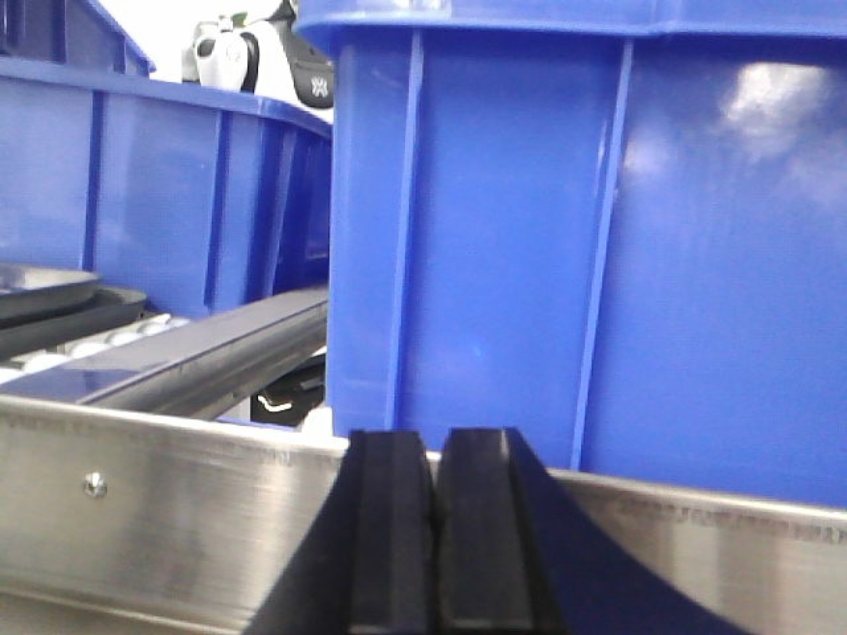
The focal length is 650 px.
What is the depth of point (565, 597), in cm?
6.8
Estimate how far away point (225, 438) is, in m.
0.21
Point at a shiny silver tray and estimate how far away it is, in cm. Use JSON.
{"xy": [148, 523], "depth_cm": 22.1}
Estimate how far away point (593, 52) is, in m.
0.20
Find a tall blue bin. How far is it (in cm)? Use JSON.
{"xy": [187, 192], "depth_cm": 47.9}
